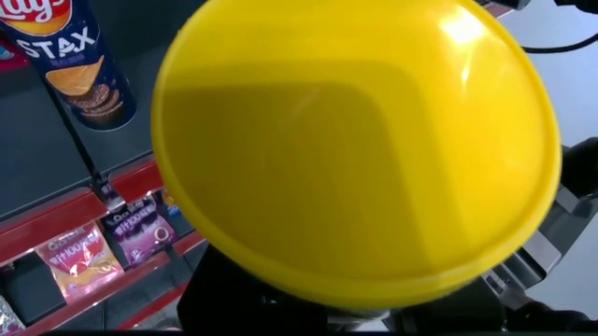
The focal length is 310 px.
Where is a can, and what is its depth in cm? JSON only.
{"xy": [50, 26], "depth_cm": 22.2}
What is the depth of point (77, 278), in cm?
62.7
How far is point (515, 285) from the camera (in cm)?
49.0
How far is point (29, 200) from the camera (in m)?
0.301
